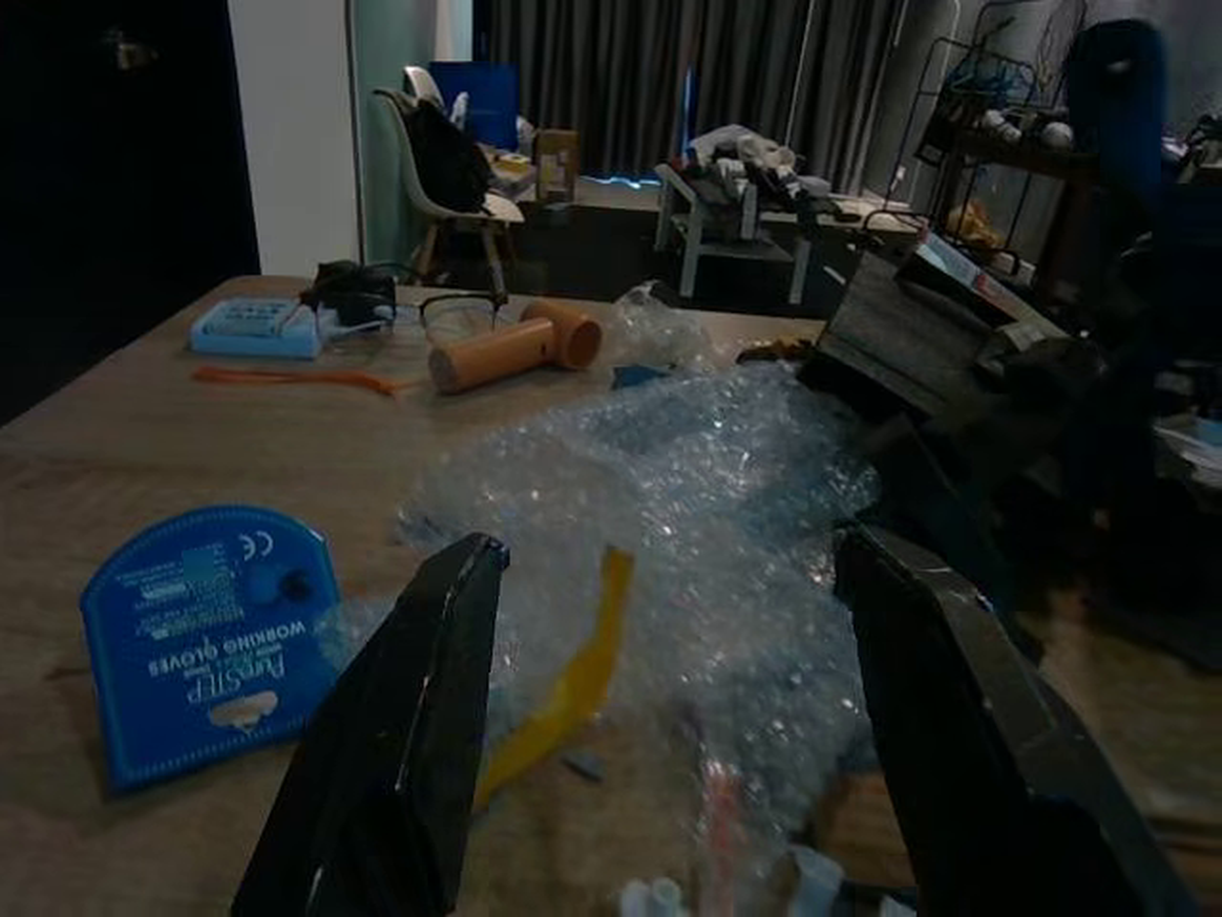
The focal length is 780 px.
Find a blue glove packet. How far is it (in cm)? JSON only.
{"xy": [209, 639], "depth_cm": 24.1}
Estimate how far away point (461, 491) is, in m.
0.26
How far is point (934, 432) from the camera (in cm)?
28.1
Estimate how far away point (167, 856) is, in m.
0.21
